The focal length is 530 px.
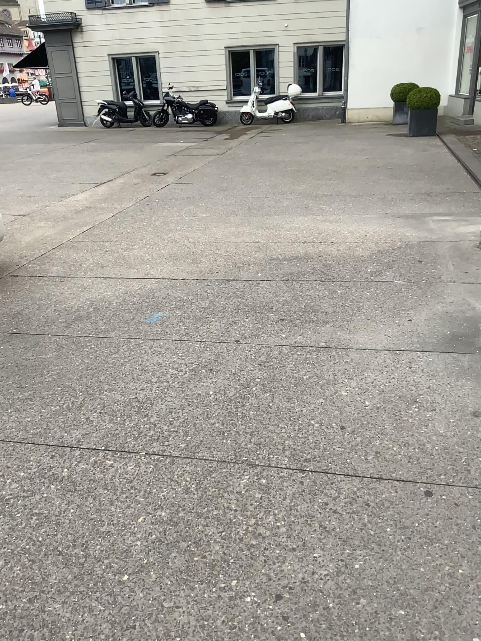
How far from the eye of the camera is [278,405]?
8.87 feet

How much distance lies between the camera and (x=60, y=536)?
201cm

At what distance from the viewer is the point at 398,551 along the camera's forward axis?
1.84 metres

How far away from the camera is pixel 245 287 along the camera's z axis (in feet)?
13.9

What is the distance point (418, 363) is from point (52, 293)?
9.78 feet

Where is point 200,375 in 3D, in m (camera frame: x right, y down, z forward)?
(-0.22, 0.35, 3.03)

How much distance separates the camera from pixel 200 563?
6.08ft

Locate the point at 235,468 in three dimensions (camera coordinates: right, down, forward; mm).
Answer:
(-17, 665, 2289)

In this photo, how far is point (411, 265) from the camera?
4.42m

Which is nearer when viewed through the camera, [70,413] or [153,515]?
[153,515]

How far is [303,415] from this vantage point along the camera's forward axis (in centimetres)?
261

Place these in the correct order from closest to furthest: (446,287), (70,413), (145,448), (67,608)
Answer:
(67,608) < (145,448) < (70,413) < (446,287)

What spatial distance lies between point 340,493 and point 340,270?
259 cm

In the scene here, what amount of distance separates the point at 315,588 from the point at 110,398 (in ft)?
5.05

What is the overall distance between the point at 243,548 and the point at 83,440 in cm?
102

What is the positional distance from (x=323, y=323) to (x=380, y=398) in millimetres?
944

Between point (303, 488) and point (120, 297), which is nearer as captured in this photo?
point (303, 488)

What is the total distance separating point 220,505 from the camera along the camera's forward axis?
2.09 meters

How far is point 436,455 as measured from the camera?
2.26 m

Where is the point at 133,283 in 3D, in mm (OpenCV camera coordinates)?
(-904, -259, 4516)

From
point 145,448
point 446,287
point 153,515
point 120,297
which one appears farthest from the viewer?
point 120,297

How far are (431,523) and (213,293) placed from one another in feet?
8.52

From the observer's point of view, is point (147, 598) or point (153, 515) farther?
point (153, 515)
